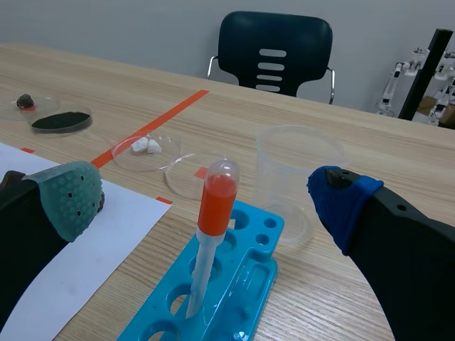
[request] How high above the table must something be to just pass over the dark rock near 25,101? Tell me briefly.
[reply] It reaches 2.0cm.
